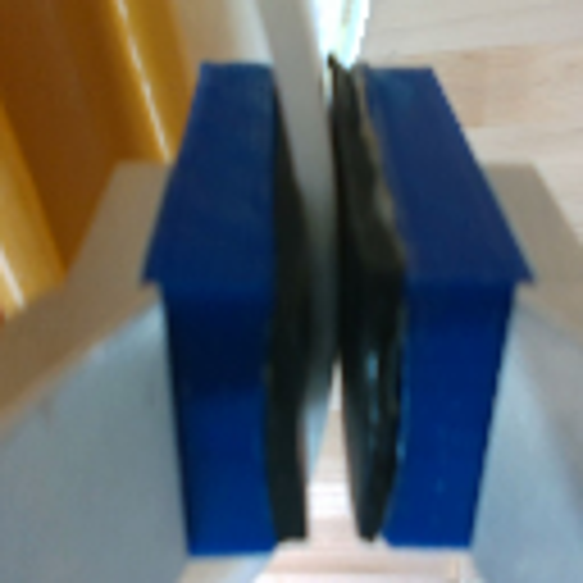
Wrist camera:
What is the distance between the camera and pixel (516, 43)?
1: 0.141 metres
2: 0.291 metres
2
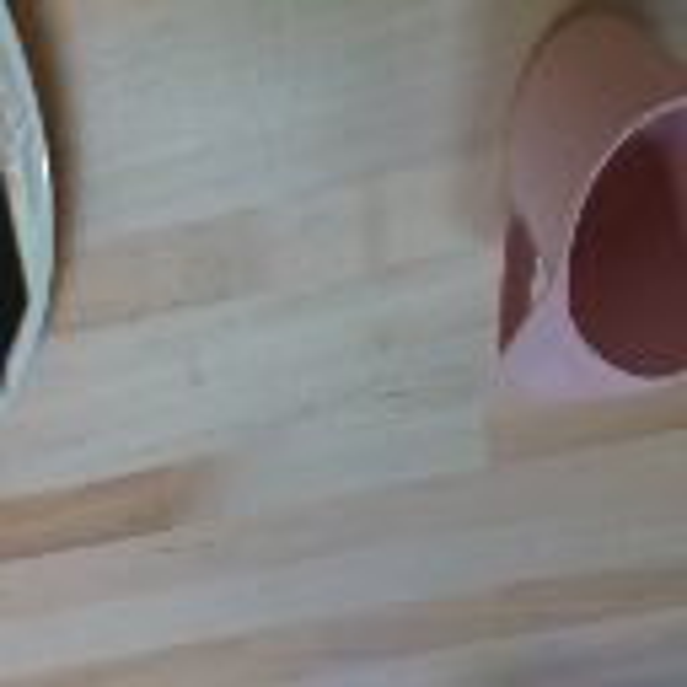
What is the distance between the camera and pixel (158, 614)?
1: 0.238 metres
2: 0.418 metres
2
